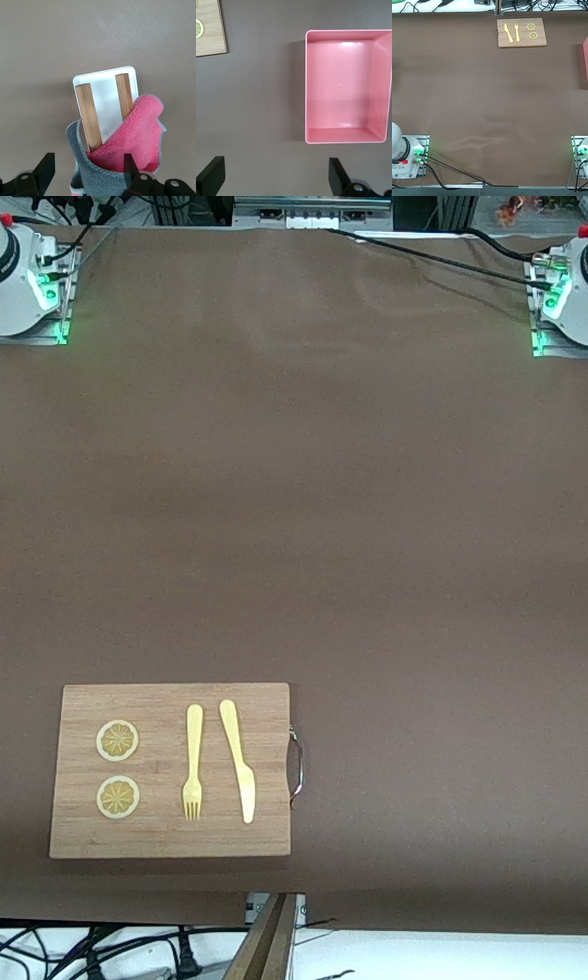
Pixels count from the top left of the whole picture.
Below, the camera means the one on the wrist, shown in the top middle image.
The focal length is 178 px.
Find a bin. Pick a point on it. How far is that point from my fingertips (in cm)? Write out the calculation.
Where the fingertips would meet: pixel (278, 161), depth: about 16.4 cm
Bin: pixel (343, 87), depth: about 59.4 cm
Forward = object depth - fingertip depth = 59.4 - 16.4 = 43.0 cm
Right of the fingertips: about 19.0 cm
Down from the fingertips: about -9.1 cm
Straight-line distance = sqrt(forward^2 + right^2 + down^2) = sqrt(43.0^2 + 19.0^2 + (-9.1)^2) = 47.9 cm
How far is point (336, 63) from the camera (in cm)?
58.1
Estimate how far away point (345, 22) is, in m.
0.557
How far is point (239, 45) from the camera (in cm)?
57.0
